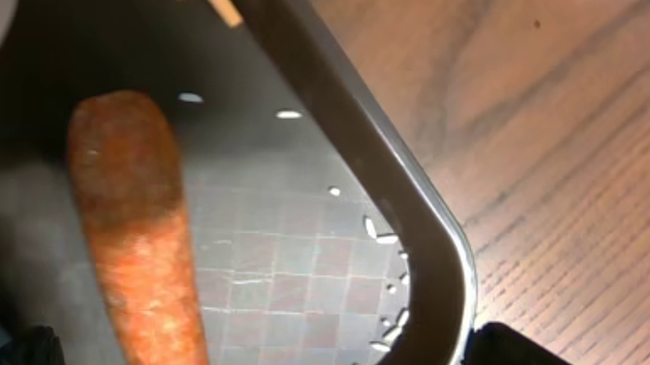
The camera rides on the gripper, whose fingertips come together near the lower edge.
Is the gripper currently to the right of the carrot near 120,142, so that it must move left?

Yes

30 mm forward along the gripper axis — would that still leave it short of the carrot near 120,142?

Yes

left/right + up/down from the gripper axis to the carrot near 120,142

32 mm to the left and 20 mm up

